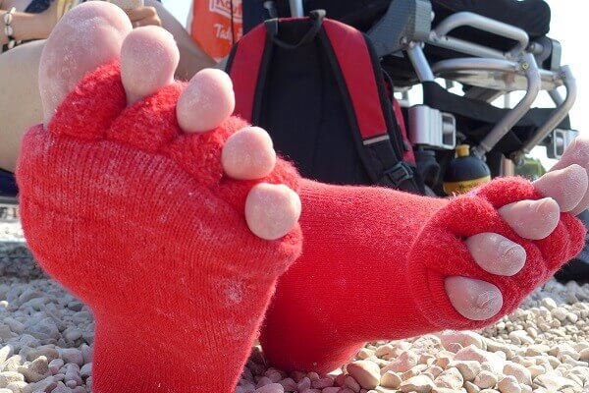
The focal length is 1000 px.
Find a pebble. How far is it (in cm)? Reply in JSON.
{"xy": [481, 358], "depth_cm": 62.8}
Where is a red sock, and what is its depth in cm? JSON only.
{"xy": [393, 267], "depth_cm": 55.8}
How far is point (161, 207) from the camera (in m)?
0.471
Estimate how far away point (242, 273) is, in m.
0.480
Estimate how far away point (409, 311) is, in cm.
55.4
